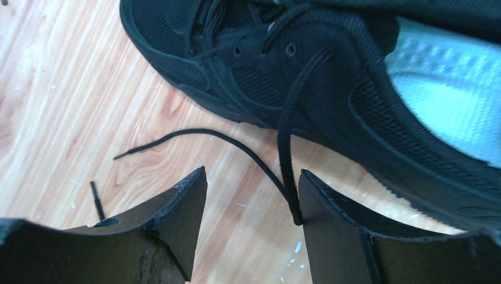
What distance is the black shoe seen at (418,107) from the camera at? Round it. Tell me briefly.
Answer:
Looks like 12 centimeters.
